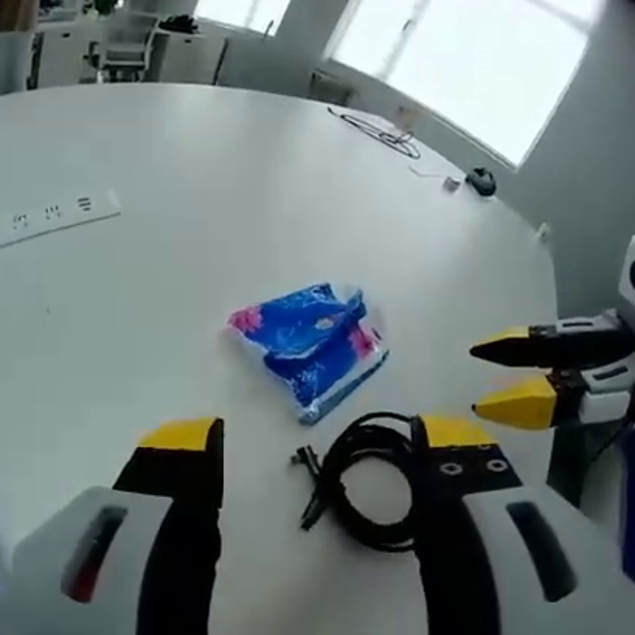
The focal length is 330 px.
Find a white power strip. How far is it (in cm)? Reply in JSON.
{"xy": [65, 208], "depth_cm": 28.4}
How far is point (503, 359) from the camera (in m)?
0.21
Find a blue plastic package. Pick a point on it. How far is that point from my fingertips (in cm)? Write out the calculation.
Where the fingertips would meet: pixel (311, 402), depth ≈ 12.4 cm
Blue plastic package: pixel (317, 337), depth ≈ 27.8 cm
Ahead = object depth - fingertip depth = 27.8 - 12.4 = 15.4 cm
Right of the fingertips ≈ 0.2 cm
Down from the fingertips ≈ 0.2 cm
Total distance = √(ahead² + right² + down²) = √(15.4² + 0.2² + 0.2²) = 15.4 cm
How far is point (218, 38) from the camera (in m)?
2.52
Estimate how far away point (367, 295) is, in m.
0.39
